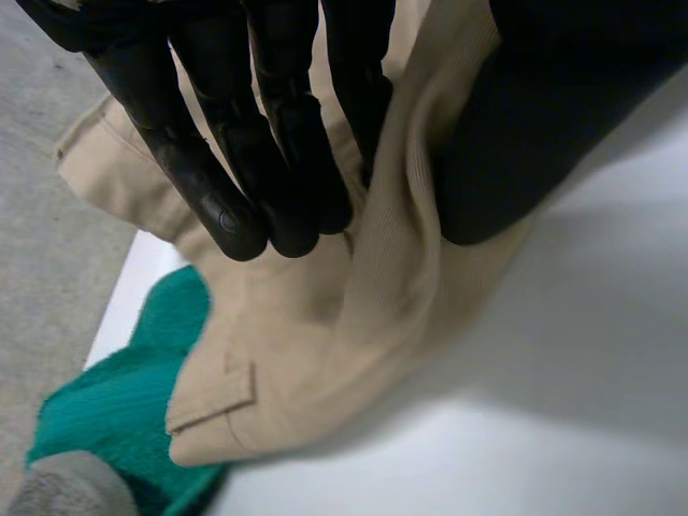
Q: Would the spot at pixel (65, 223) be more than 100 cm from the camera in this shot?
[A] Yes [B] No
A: [B]
